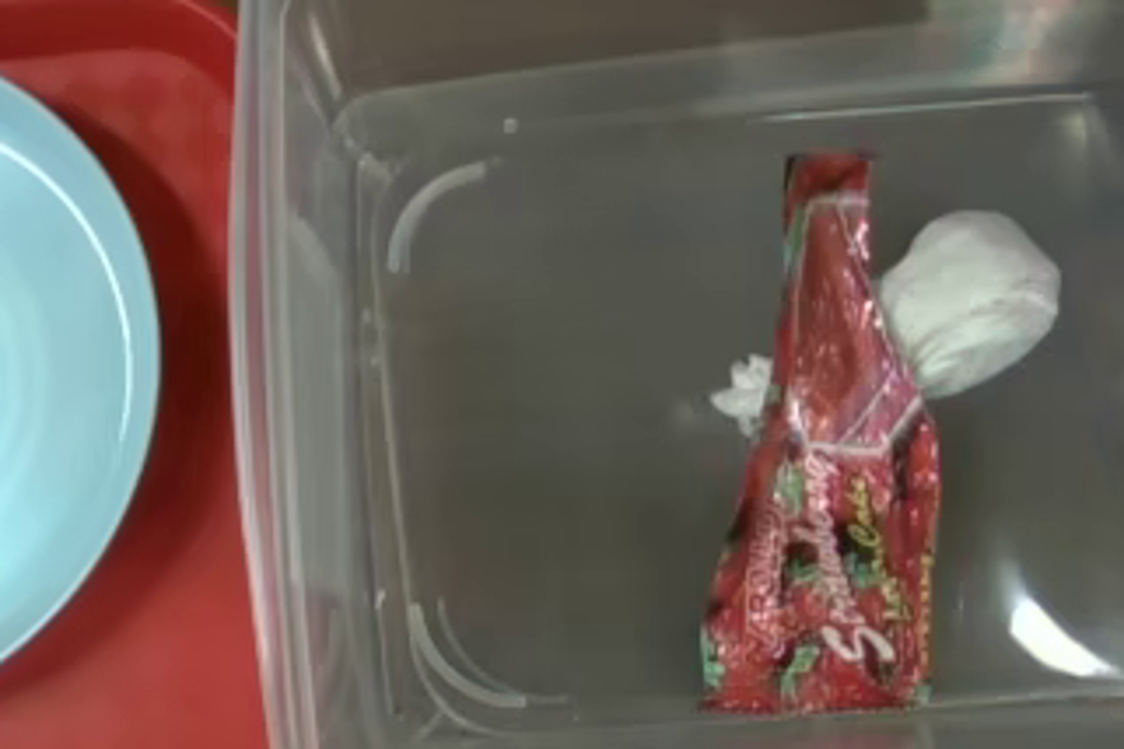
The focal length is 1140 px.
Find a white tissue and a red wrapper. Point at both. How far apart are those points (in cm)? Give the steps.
White tissue: at (971, 299), depth ≈ 26.8 cm
Red wrapper: at (824, 491), depth ≈ 26.6 cm
Gap in the image plane ≈ 5.8 cm
Depth gap = 26.8 - 26.6 = 0.2 cm
Total distance = √(gap in the image plane² + depth gap²) = √(5.8² + 0.2²) = 5.8 cm
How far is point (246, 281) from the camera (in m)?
0.211
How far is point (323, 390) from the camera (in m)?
0.251
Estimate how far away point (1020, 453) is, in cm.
29.6
